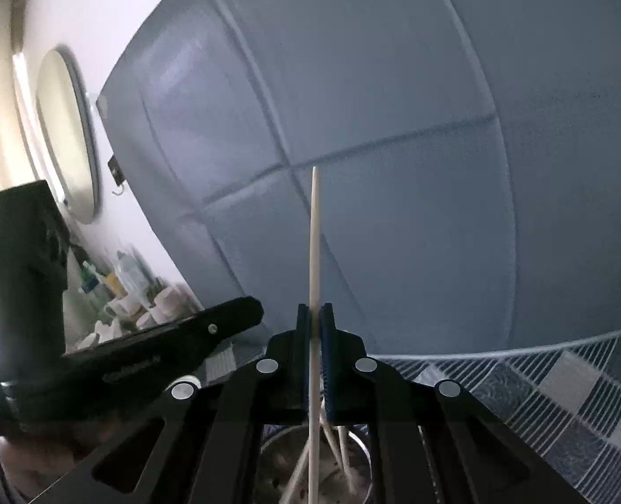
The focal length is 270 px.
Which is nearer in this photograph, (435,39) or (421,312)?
(435,39)

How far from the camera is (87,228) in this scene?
73.9cm

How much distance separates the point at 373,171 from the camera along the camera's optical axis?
0.242 meters

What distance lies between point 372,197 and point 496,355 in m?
0.289

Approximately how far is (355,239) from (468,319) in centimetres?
17.6

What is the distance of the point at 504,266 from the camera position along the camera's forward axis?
9.06 inches

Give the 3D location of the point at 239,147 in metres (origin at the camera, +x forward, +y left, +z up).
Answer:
(0.293, 0.082, 0.122)

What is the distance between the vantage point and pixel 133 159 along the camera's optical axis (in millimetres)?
406

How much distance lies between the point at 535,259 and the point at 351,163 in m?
0.215

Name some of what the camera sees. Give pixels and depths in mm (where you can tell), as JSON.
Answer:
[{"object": "holder", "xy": [273, 447], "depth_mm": 182}, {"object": "round mirror", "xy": [65, 136]}]

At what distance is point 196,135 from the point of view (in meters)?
0.311

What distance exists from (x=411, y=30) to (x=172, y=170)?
370 millimetres

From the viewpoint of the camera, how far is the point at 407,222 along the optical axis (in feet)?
0.841

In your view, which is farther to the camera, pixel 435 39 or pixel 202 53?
pixel 202 53

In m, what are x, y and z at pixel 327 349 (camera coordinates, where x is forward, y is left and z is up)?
(0.095, -0.006, -0.036)

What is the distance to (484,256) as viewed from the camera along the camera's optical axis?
236 mm

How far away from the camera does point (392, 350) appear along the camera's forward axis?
384mm

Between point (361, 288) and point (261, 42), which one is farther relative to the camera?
point (361, 288)
